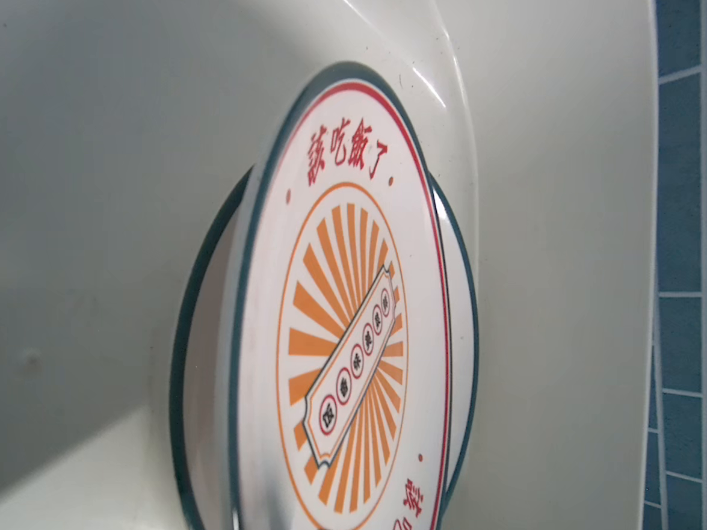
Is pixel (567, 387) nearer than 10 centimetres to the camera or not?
no
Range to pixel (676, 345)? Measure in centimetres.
around 56 centimetres
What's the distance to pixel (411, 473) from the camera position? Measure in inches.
around 7 inches
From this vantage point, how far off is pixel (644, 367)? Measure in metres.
around 0.21 metres
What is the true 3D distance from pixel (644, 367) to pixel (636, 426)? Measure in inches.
around 1 inch
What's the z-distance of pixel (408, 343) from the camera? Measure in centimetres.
around 19 centimetres
